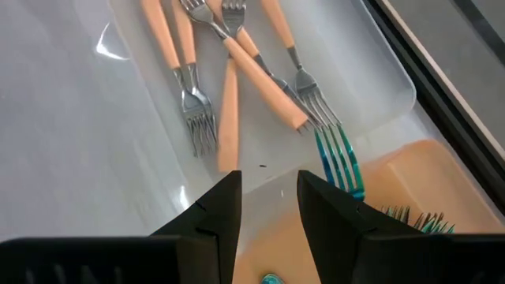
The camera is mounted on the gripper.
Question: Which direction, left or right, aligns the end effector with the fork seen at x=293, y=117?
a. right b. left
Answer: a

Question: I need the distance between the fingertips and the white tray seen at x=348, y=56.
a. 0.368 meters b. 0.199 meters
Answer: b

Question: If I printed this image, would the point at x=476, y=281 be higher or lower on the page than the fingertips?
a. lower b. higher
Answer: a

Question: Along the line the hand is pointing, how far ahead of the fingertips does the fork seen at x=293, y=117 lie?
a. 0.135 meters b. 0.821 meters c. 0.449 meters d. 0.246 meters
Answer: a

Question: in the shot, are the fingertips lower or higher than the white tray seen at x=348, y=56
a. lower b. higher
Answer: a

